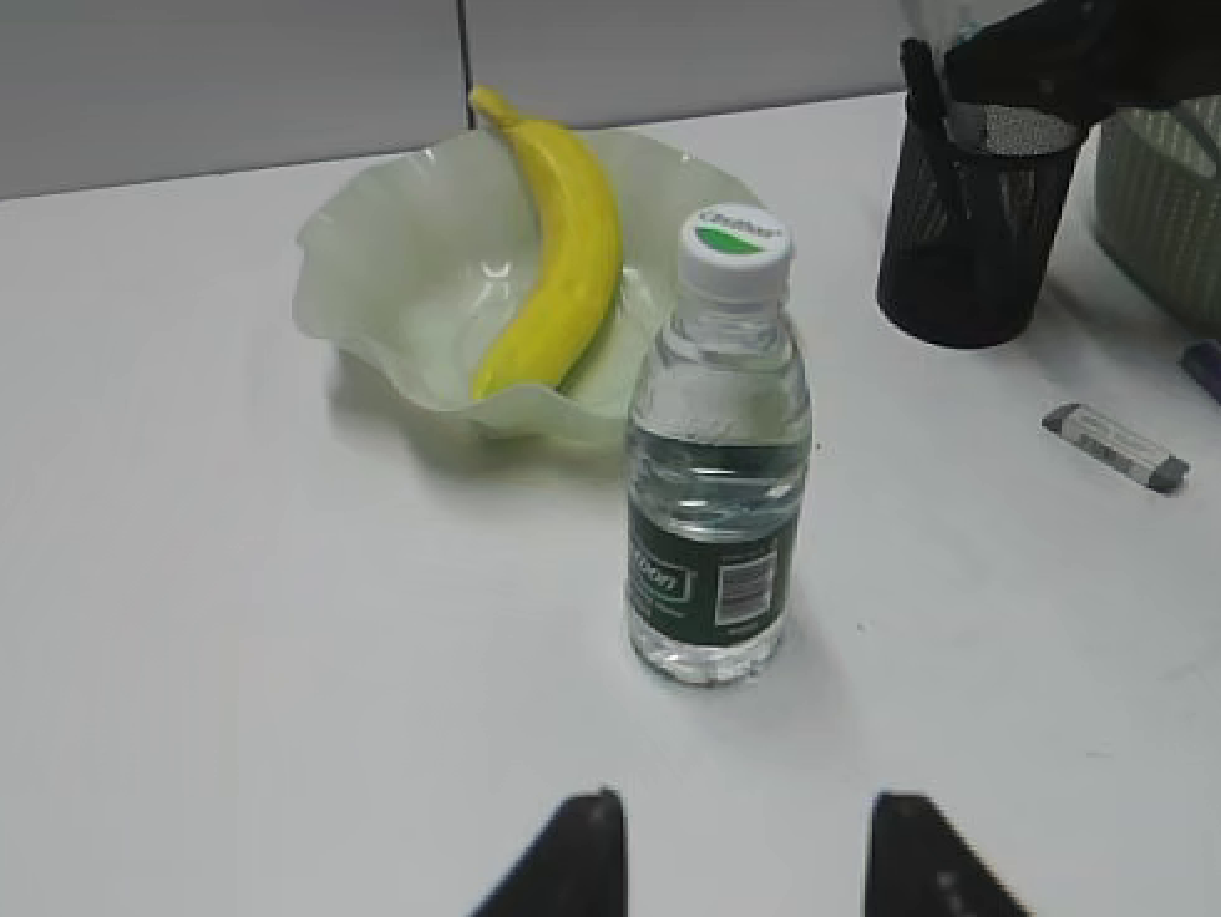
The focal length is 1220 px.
width (the bottle) (millimetres) = 56
range to the bottle (millimetres) = 362
